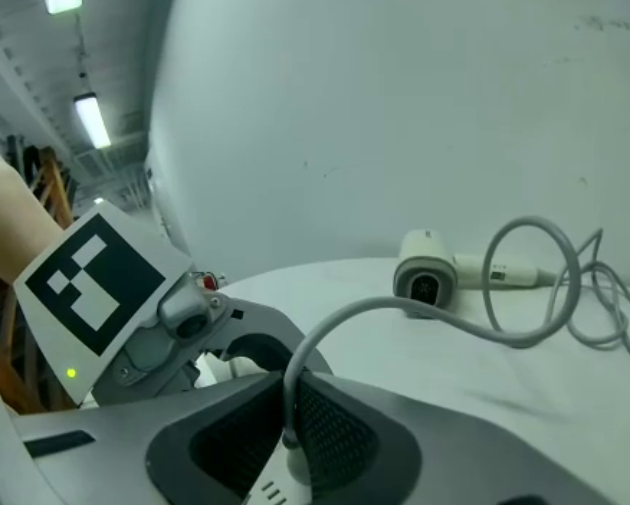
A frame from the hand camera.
**does pixel (226, 84) sit further than 30 centimeters away from the lens
Reply YES or NO.**
YES

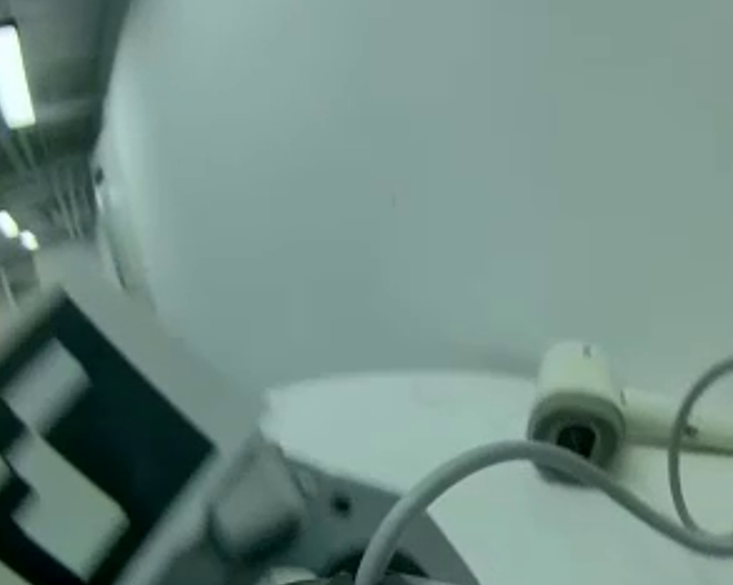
**does pixel (246, 281) sit further than 200 centimeters away from the lens
Reply YES or NO.**
NO

